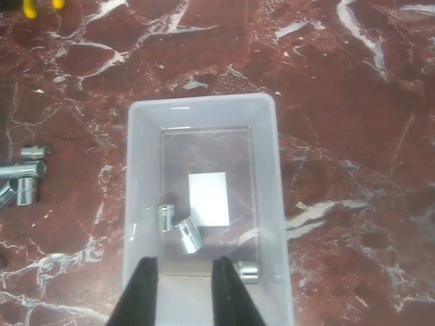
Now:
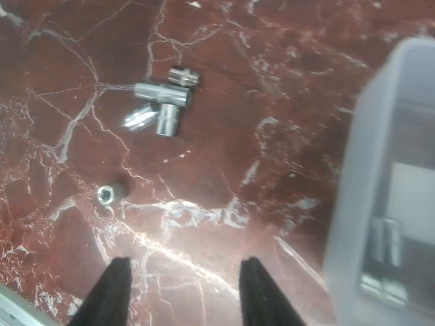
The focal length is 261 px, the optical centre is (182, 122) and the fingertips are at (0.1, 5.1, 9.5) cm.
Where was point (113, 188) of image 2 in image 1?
out of view
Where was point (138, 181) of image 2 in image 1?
[13, 250]
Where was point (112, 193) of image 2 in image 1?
out of view
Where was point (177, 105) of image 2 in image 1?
[32, 177]
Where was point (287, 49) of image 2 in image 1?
[110, 111]
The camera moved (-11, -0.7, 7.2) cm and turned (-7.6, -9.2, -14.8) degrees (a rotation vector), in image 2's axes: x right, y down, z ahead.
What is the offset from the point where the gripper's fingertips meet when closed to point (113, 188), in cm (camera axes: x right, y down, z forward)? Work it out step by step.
Same point in image 1: out of view, so can't triangulate
Depth by eye: about 21.8 cm
Right of the camera: about -5.7 cm
Down from the camera: about 5.2 cm
Offset = (right, down, depth) - fingertips = (-5.7, 5.2, 21.8) - (0.1, 5.1, 9.5) = (-5.8, 0.1, 12.3) cm
Would closing now pinch that exact spot? no
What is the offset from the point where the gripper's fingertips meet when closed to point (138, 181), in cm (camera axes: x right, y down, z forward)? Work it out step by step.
Same point in image 1: (13, 250)
Lens distortion: small
Corrected for the turn = (13, 250) rotated by (7.6, 9.2, 14.8) degrees = (54, 165)
Disparity in x = 54 - 138 = -84 px
Pixels from centre = 54 - 182 = -128 px
Depth = (focal length * move right - pixels from centre * move ahead) / disparity = (261 * (-11) - (-128) * 7.2) / (-84) = (-2871 - (-921.6)) / (-84) = -1949.4 / (-84) = 23.2 cm
Right of the camera: about -3.9 cm
Down from the camera: about 4.9 cm
Offset = (right, down, depth) - fingertips = (-3.9, 4.9, 23.2) - (0.1, 5.1, 9.5) = (-4.0, -0.2, 13.7) cm
Would closing now pinch that exact spot? no
